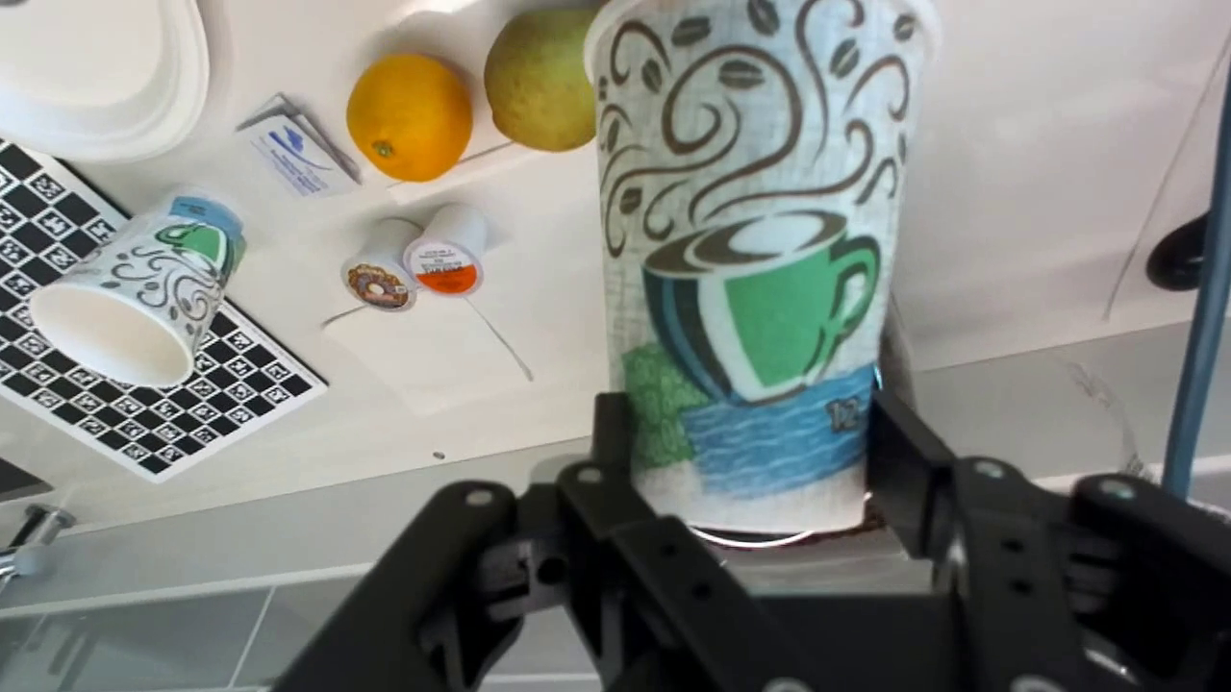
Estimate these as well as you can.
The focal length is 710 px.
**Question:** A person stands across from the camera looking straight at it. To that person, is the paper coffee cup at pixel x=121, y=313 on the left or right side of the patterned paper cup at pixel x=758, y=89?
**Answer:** right

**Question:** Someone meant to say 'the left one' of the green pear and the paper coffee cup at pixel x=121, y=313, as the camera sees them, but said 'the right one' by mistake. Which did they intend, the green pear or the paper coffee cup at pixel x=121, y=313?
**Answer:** the paper coffee cup

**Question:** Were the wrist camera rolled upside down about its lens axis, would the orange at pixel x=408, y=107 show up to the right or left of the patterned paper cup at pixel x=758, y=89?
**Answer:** right

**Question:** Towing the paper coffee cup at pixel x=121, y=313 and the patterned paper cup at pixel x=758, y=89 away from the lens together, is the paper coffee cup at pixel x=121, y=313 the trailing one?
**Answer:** no

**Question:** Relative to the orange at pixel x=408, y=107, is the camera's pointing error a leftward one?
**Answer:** no

